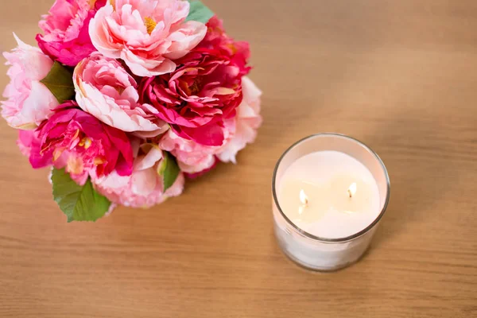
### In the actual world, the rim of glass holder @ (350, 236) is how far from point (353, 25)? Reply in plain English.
I'd say 10.3 inches.

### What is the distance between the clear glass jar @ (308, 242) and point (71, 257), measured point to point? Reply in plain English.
8.2 inches

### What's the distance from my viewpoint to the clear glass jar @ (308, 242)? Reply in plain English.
It's about 21.7 inches away.

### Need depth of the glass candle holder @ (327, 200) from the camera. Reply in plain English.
I'd say 23.0 inches.

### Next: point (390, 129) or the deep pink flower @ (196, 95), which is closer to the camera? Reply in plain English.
Closer: the deep pink flower @ (196, 95)

